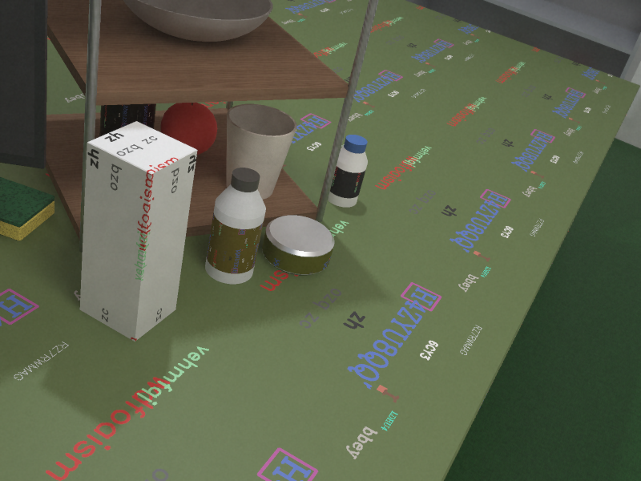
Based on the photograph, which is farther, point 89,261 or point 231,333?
point 231,333

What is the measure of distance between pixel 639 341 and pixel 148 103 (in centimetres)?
167.7

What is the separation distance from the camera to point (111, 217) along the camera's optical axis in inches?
26.60

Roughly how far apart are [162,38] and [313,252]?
1.033 ft

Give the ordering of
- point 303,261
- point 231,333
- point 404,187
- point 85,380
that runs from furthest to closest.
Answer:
point 404,187 > point 303,261 > point 231,333 > point 85,380

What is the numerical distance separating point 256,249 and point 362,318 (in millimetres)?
143

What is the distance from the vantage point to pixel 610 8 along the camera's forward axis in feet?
7.147

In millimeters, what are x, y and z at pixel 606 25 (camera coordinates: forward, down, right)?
(2174, -631, 840)

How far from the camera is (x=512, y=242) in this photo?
105.8 cm

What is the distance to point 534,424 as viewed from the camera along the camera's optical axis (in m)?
1.658

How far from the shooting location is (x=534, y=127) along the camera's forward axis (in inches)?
56.95

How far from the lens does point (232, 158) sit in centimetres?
94.7

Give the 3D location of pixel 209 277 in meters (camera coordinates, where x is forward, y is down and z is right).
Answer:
(0.845, 0.042, -0.126)

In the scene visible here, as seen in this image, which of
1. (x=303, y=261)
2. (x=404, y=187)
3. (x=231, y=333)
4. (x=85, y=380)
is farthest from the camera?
(x=404, y=187)

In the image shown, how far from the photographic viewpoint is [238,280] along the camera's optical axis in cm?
84.4

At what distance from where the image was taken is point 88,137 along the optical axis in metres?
0.754

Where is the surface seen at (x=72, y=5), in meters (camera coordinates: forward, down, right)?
(0.917, -0.291, -0.307)

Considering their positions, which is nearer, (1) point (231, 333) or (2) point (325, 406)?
(2) point (325, 406)

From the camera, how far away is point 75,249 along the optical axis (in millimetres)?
835

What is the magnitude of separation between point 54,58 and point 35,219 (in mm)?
501

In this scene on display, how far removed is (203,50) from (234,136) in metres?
0.109

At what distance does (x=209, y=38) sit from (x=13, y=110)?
0.901ft

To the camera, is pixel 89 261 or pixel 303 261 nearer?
pixel 89 261
